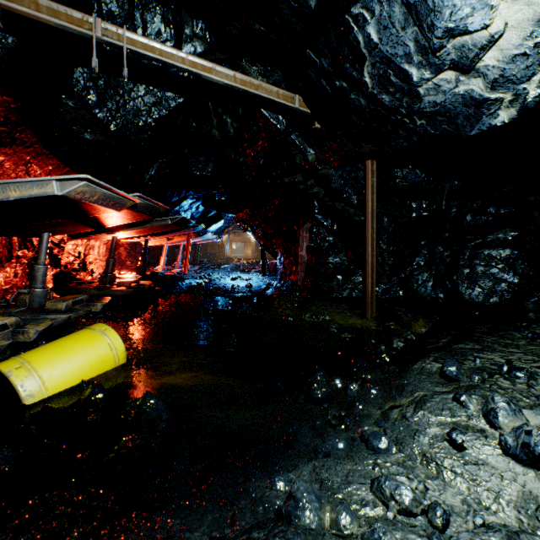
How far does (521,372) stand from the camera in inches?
107

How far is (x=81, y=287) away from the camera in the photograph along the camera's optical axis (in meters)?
7.61

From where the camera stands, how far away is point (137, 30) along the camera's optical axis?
5508 mm

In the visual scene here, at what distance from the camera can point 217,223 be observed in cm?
1307

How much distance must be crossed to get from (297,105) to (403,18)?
2515mm

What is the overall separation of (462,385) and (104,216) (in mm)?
5937

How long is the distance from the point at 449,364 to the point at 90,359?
4.18m

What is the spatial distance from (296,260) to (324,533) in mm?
8885

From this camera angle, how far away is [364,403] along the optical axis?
287cm

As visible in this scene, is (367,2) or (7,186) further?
(7,186)

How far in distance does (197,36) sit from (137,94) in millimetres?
1865

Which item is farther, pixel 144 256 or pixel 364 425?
pixel 144 256

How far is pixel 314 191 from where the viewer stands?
7.50 meters

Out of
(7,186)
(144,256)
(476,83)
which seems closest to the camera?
(476,83)

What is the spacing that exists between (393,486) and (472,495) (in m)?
0.53

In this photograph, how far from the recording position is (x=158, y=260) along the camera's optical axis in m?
19.9

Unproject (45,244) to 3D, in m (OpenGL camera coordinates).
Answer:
(-4.41, 0.50, -5.29)

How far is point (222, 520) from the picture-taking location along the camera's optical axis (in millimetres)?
1526

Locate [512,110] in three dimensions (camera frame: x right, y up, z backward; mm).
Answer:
(2146, 1415, -2389)

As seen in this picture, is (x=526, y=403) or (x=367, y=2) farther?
(x=367, y=2)

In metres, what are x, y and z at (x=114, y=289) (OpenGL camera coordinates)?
(-4.32, -0.55, -7.49)

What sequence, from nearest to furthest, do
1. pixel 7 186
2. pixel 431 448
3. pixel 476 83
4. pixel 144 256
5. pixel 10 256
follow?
pixel 431 448 → pixel 476 83 → pixel 7 186 → pixel 10 256 → pixel 144 256

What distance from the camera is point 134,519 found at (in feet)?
5.06
